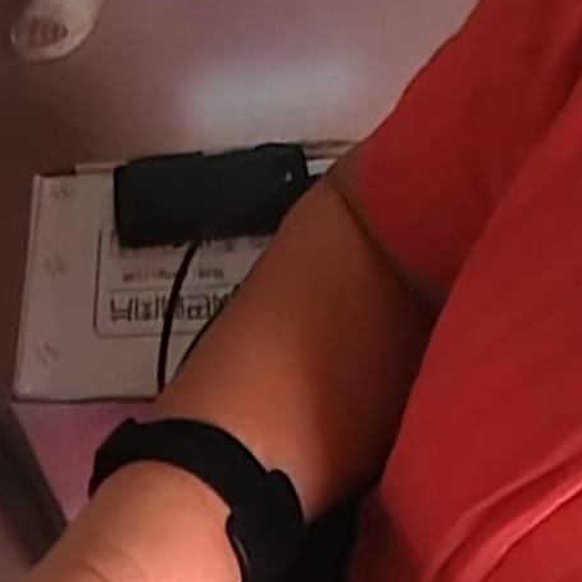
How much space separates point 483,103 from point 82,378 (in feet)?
1.513

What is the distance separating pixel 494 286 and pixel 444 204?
0.071 meters

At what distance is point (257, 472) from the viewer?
0.321m

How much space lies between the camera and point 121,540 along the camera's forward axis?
0.913 ft

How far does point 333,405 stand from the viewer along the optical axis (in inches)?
13.21

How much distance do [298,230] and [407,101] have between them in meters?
0.067

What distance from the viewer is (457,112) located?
1.071ft

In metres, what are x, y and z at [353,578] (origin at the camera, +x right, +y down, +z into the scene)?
(0.023, 0.109, 0.375)

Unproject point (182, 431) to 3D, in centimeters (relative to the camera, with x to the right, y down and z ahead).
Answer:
(-3.5, 4.6, 31.9)

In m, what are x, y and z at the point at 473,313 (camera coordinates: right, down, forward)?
(0.050, 0.006, 0.281)

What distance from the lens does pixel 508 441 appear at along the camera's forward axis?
0.826 ft

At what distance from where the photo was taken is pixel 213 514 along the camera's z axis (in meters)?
0.298

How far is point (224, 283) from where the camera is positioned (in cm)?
77.3

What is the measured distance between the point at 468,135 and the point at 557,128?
60 mm

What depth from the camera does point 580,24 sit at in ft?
0.828

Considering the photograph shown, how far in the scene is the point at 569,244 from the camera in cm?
25.2
